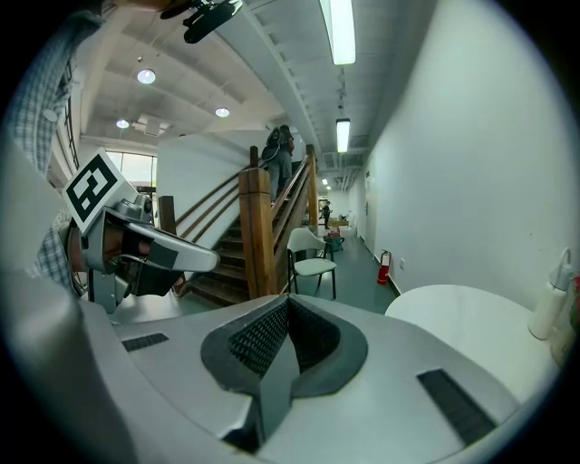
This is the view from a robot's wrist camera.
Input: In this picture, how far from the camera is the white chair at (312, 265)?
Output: 140.4 cm
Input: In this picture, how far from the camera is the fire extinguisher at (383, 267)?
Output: 156.2 cm
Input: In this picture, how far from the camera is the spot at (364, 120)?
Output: 197.0 cm
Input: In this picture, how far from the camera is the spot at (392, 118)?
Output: 118.3 cm
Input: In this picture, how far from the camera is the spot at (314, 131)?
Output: 239.1 cm
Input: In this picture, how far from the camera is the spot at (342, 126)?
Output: 177.8 cm
